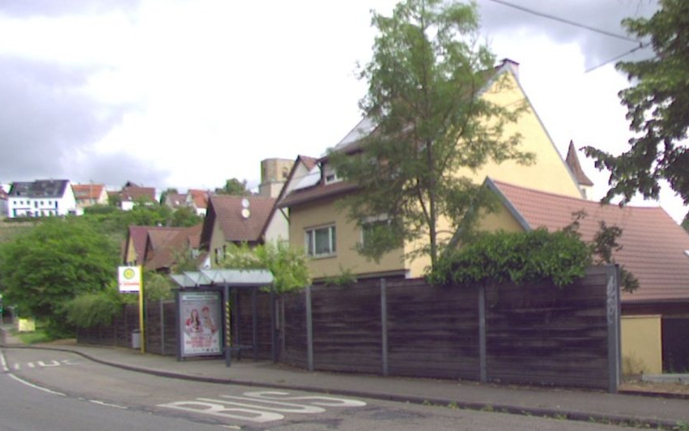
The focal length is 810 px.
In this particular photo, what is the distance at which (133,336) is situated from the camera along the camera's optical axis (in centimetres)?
3709

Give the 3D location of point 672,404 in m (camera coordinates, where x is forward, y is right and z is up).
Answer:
(10.93, 4.73, -2.62)

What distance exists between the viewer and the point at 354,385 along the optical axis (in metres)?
16.4

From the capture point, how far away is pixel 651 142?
14525mm

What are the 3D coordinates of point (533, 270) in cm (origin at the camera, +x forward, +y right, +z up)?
(1367, 327, -89)

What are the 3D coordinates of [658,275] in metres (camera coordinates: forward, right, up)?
(30.65, 12.44, -2.20)

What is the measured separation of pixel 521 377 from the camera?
556 inches

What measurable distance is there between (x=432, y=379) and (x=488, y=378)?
63.5 inches

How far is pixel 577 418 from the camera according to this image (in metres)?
10.6

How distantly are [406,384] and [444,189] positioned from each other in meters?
3.81

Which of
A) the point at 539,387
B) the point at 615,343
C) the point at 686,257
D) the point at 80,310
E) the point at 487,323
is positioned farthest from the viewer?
the point at 80,310

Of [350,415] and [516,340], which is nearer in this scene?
[350,415]

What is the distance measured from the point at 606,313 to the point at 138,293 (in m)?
24.4

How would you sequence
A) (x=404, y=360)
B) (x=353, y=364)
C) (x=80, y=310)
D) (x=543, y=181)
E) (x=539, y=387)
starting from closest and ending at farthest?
(x=539, y=387) → (x=404, y=360) → (x=353, y=364) → (x=543, y=181) → (x=80, y=310)

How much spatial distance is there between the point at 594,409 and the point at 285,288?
39.9ft

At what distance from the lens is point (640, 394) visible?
12.0 m

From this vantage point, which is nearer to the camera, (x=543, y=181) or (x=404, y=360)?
(x=404, y=360)

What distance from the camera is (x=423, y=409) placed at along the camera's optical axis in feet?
41.7

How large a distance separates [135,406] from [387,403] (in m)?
5.27

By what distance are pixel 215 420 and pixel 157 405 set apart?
3073mm

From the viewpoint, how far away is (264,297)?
25.4 m

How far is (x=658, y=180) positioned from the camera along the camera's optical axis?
1540 centimetres

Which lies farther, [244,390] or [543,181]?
[543,181]
